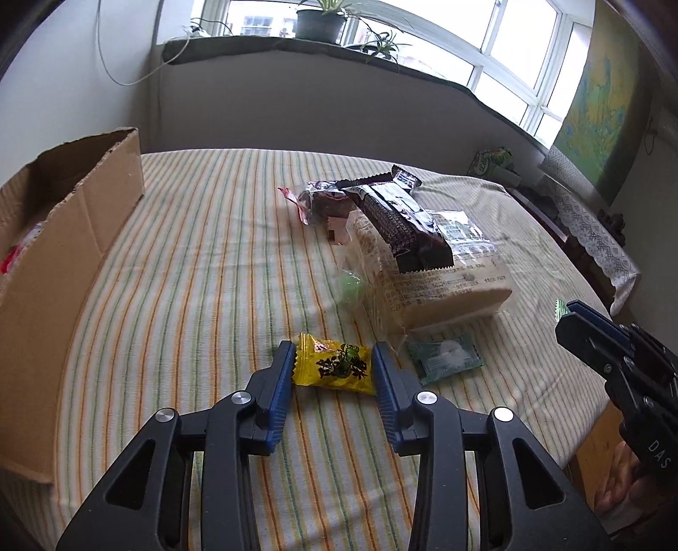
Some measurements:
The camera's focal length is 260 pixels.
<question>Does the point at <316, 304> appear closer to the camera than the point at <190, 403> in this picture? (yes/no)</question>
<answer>no</answer>
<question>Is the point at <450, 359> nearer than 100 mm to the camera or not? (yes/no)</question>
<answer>no</answer>
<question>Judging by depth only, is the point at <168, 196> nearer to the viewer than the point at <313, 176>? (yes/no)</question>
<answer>yes</answer>
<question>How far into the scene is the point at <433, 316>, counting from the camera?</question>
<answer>~132 mm</answer>
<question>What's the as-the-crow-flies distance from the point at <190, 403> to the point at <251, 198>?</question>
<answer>~170 mm</answer>
